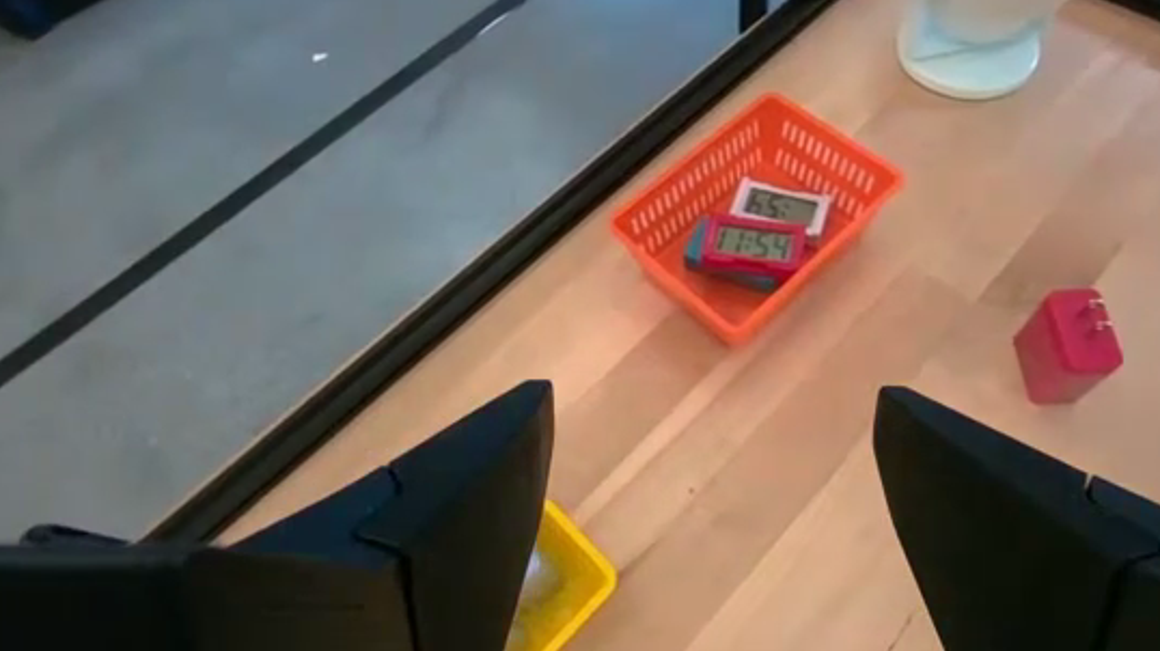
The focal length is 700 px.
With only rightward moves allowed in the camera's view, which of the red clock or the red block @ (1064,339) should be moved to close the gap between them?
the red clock
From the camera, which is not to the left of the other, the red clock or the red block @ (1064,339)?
the red block
